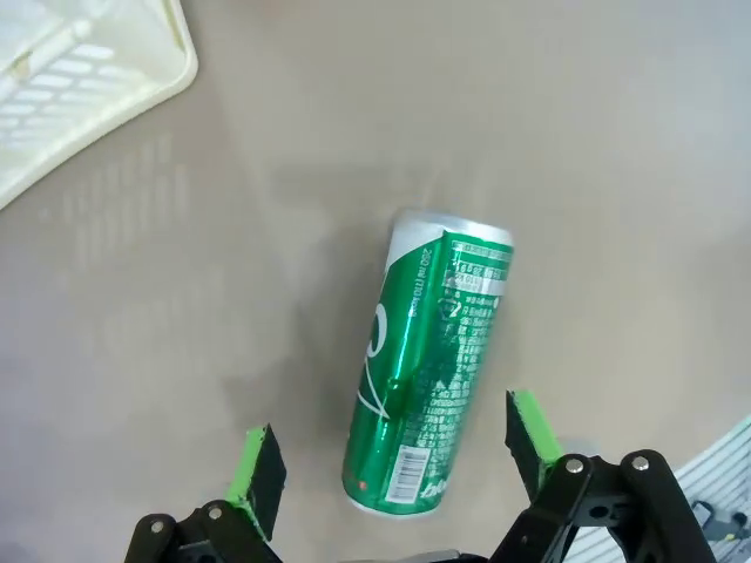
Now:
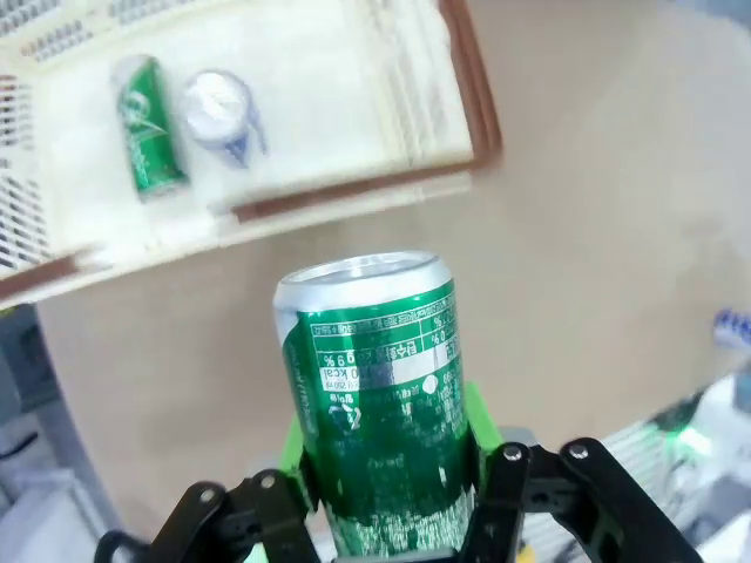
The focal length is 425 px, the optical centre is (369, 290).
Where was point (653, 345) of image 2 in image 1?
out of view
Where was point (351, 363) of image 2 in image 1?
moved
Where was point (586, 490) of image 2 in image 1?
on the gripper
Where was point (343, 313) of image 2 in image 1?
moved
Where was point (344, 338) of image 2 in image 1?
moved
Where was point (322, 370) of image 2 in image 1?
moved
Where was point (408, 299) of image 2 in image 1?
moved
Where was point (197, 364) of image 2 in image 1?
out of view
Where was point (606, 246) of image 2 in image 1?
[677, 93]
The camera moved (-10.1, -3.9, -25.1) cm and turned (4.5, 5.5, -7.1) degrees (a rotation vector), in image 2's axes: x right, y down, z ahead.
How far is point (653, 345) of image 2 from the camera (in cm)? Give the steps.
Same point in image 1: out of view, so can't triangulate
Estimated depth ≈ 55.8 cm
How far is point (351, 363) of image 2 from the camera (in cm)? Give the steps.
Same point in image 1: it moved, so can't triangulate
Estimated depth ≈ 11.9 cm
